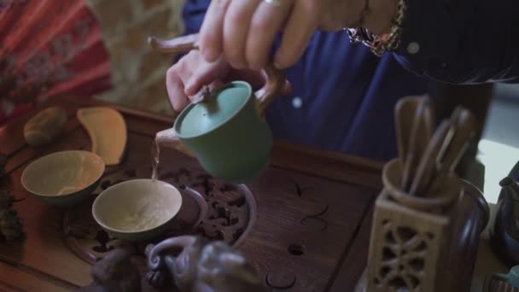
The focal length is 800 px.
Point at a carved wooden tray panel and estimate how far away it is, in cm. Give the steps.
Pixel: (194, 213)
Edges: (64, 229), (253, 200)
Apparent size = sqrt((253 - 64)^2 + (229 - 200)^2) = 191 px
Physical size: about 15.8 cm
Distance from the camera = focal length * physical size / apparent size = 800 * 15.8 / 191 = 66.2 cm
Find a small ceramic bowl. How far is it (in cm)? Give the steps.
Pixel: (137, 208)
Edges: (93, 215), (181, 201)
Apparent size = sqrt((181 - 93)^2 + (215 - 201)^2) = 89 px
Physical size: about 7.3 cm
Distance from the camera = focal length * physical size / apparent size = 800 * 7.3 / 89 = 65.6 cm
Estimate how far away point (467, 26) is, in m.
0.632
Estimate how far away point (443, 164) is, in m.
0.487
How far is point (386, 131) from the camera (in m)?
0.855
